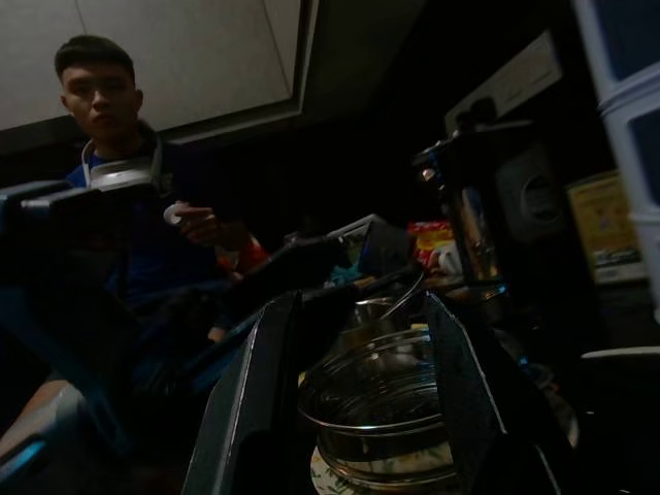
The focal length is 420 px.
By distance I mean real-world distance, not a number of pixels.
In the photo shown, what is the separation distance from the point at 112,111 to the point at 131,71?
0.107 meters

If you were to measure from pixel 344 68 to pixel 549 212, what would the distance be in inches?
27.14

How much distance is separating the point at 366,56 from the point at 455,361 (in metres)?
1.075

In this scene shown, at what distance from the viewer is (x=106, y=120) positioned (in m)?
0.951

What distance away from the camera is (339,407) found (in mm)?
330

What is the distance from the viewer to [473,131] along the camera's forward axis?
587 mm

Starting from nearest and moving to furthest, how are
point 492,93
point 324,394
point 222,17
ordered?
1. point 324,394
2. point 492,93
3. point 222,17

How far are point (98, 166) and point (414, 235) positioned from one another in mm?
760

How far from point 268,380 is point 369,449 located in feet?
0.732

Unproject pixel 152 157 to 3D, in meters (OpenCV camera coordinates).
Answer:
(-0.426, -0.194, 1.002)

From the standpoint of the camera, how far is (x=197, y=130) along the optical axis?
118.8 cm

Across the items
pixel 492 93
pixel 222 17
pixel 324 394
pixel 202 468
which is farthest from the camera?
pixel 222 17

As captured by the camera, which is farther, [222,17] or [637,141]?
[222,17]

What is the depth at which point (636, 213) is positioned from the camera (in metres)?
0.371

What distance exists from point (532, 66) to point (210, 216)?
66.9cm

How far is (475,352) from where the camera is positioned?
3.07 inches

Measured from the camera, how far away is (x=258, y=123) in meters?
1.201

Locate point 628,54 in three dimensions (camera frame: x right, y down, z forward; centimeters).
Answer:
(25.0, -15.2, 34.6)

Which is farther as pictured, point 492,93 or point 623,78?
point 492,93

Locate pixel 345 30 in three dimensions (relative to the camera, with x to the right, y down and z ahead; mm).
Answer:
(38, -459, 922)

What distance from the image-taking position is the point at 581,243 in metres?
0.574

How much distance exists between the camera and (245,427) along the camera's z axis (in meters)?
0.064

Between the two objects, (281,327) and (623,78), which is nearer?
(281,327)
